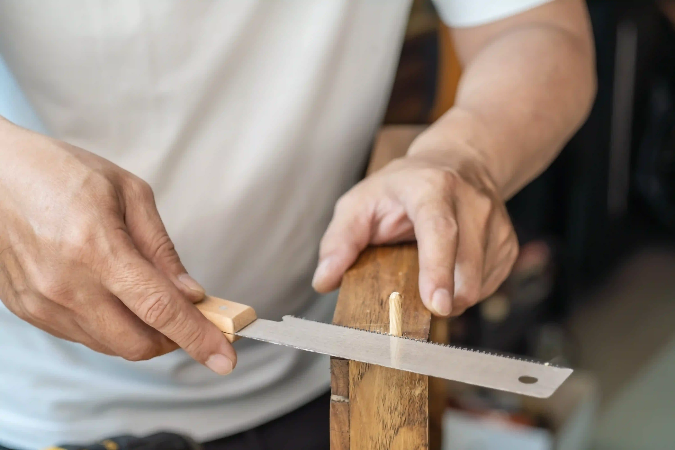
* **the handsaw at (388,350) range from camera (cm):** 54
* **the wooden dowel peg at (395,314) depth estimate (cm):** 55
